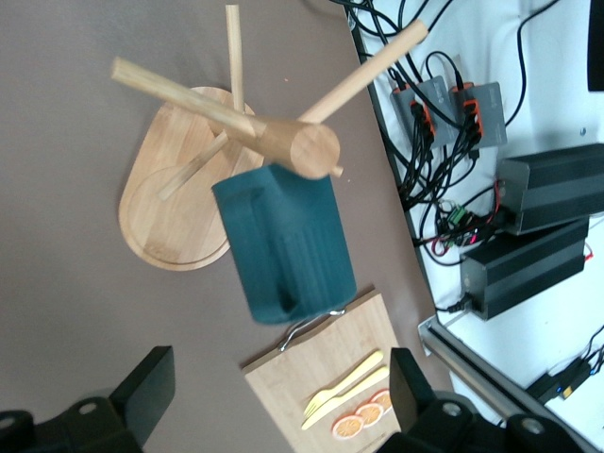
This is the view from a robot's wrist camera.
[INFO] the cup @ (283, 244) ahead of fingertips along the tool axis: 2.1 inches.
[INFO] Wrist-cam up/down from the gripper axis toward the cup @ (283, 244): Up.
